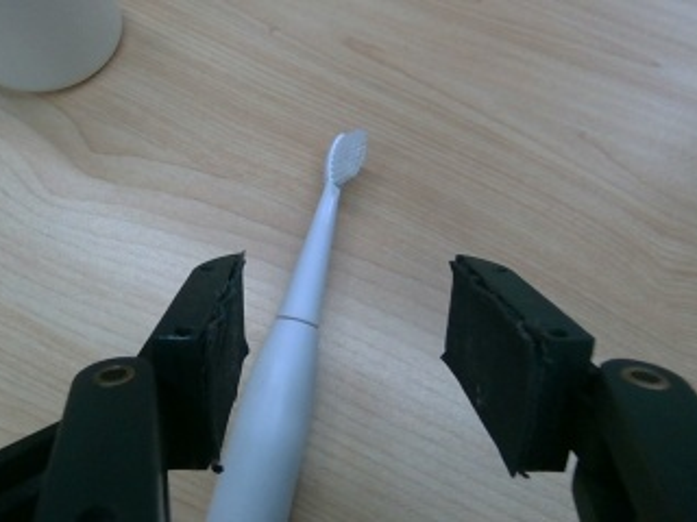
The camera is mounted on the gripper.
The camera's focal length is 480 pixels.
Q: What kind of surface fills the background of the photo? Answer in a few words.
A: A light wood-grain surface
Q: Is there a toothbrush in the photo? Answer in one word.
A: Yes
Q: Between the spot at x=617, y=396 and the spot at x=347, y=473, which is nearer the lens?
A: the spot at x=617, y=396
Q: Compute the depth of the spot at x=506, y=64 in camera coordinates. (in inches) A rough figure will do.
A: 9 in
Q: Could you estimate how far the smooth handle @ x=275, y=414 is from the camera (inches)? A rough figure will do.
A: 6 in
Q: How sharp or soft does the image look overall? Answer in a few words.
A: Slightly soft and grainy
Q: I'd like the distance from the camera to the spot at x=288, y=98. (in inches) A rough figure will do.
A: 8 in
